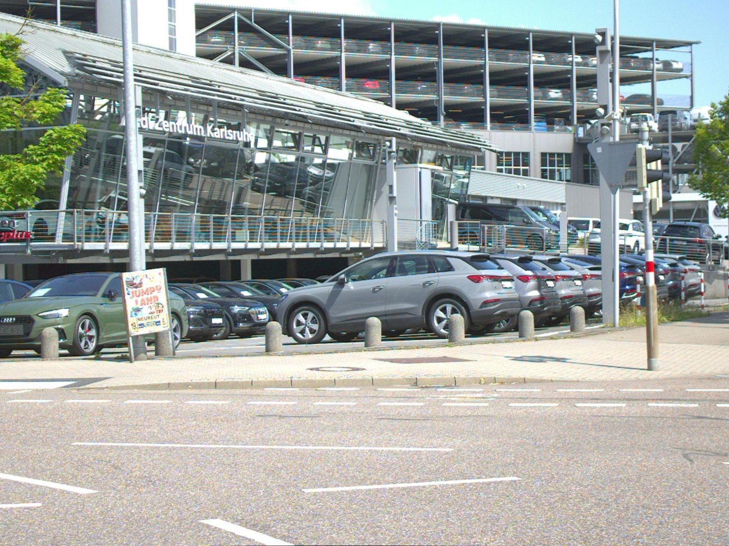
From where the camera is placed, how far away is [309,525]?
9014 millimetres

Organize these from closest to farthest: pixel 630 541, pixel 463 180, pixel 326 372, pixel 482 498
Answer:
pixel 630 541
pixel 482 498
pixel 326 372
pixel 463 180

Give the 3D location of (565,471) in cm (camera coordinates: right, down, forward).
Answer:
(143, 141, 1118)

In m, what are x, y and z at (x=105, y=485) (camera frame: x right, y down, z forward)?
(-1.79, 1.46, 10.76)

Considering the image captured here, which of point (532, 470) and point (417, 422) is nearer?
point (532, 470)

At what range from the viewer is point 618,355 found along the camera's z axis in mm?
23322

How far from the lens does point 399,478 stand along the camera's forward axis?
11.0 metres

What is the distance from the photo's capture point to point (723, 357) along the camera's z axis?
23.1 m

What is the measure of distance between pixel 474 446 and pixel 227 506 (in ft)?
11.5

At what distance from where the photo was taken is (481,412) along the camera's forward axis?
15.9 meters

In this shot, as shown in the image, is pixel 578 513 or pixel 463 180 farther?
pixel 463 180

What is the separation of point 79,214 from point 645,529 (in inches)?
1428

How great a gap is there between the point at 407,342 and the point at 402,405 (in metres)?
10.2

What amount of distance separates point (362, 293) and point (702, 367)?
27.2 ft

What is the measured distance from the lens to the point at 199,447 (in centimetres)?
1298

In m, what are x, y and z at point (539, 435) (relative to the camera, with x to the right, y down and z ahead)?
(1.52, 1.40, 13.62)

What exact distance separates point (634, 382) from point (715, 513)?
35.9 feet

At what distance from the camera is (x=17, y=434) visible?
14.2 metres

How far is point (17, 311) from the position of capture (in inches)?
976

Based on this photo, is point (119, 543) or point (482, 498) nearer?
point (119, 543)

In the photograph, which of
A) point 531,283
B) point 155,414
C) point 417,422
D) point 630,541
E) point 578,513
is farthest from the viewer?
point 531,283

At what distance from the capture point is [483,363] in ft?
71.9

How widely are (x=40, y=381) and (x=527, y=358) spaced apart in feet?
22.8
